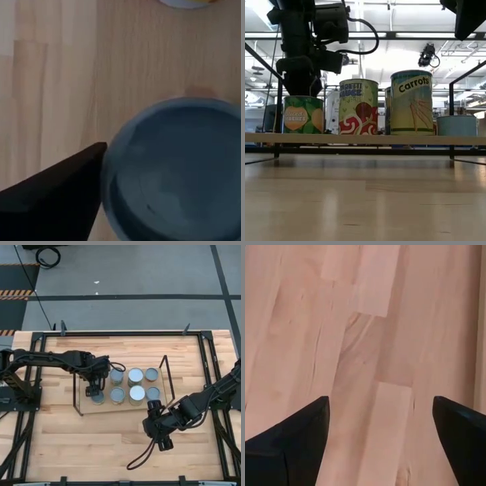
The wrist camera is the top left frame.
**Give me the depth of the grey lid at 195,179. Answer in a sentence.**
The scene depth at the grey lid at 195,179 is 0.097 meters.

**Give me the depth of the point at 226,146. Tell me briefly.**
The scene depth at the point at 226,146 is 0.093 meters.

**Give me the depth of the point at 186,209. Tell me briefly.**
The scene depth at the point at 186,209 is 0.098 meters.

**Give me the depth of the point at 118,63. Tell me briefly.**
The scene depth at the point at 118,63 is 0.184 meters.

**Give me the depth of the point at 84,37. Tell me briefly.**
The scene depth at the point at 84,37 is 0.189 meters.

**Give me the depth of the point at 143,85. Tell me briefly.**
The scene depth at the point at 143,85 is 0.178 meters.

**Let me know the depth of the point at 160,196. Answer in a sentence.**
From the lens, the point at 160,196 is about 0.100 meters away.

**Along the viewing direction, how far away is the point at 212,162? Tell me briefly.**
The point at 212,162 is at a depth of 0.095 meters.

